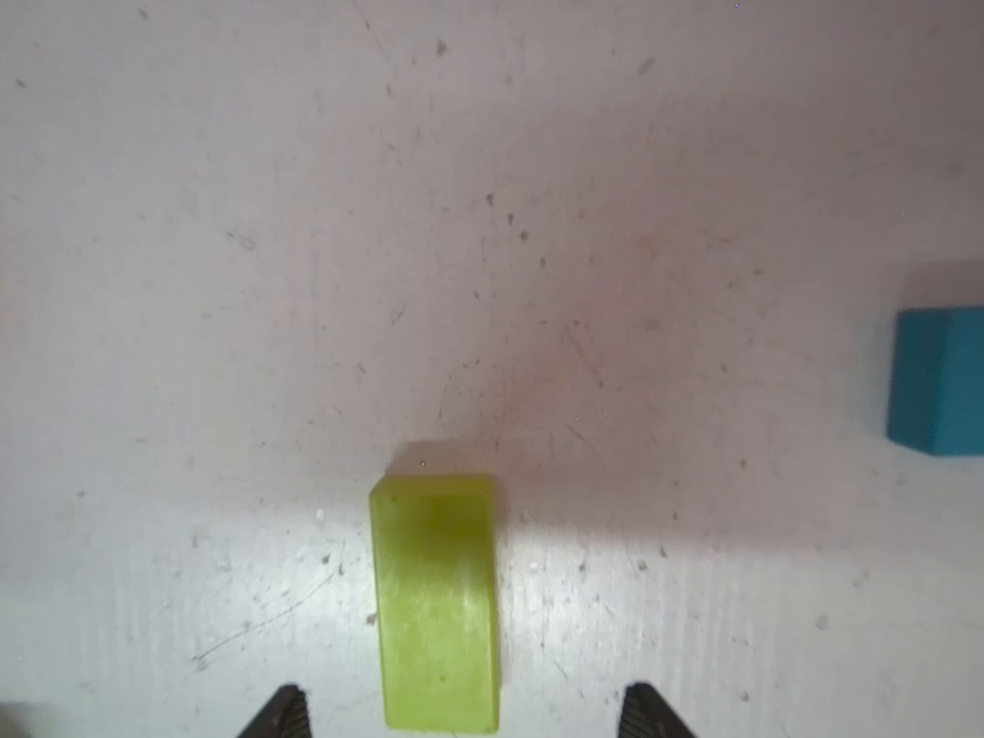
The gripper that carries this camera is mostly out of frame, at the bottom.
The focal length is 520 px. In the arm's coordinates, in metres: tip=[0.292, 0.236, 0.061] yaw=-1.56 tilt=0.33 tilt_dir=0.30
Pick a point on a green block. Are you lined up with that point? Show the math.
Green block: at (430, 512)
Where the gripper would land: (490, 614)
Error right in the picture ≈ -0.015 m
Error up in the picture ≈ 0.024 m
Picture right, in the arm's axes = (cos(yaw), sin(yaw)) = (cos(-1.56), sin(-1.56)) = (0.011, -1.000)
Picture up, in the arm's axes = (-sin(yaw), cos(yaw)) = (1.000, 0.011)
Move = error right × picture right + error up × picture up = -0.015 × (0.011, -1.000) + 0.024 × (1.000, 0.011) = (0.024, 0.015) m
New position = tip + move = (0.292, 0.236) + (0.024, 0.015) = (0.316, 0.251) m
Distance to move = √(0.024² + 0.015²) = 0.028 m
Lined up (within 0.02 m)? 0.028 ≥ 0.02, so no
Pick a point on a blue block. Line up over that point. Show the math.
Blue block: at (968, 373)
Where the gripper would land: (490, 614)
Error right in the picture ≈ 0.101 m
Error up in the picture ≈ 0.058 m
Picture right, in the arm's axes = (cos(yaw), sin(yaw)) = (cos(-1.56), sin(-1.56)) = (0.011, -1.000)
Picture up, in the arm's axes = (-sin(yaw), cos(yaw)) = (1.000, 0.011)
Move = error right × picture right + error up × picture up = 0.101 × (0.011, -1.000) + 0.058 × (1.000, 0.011) = (0.059, -0.100) m
New position = tip + move = (0.292, 0.236) + (0.059, -0.100) = (0.351, 0.136) m
Distance to move = √(0.059² + (-0.100)²) = 0.116 m
Lined up before moving (within 0.02 m)? 0.116 ≥ 0.02, so no
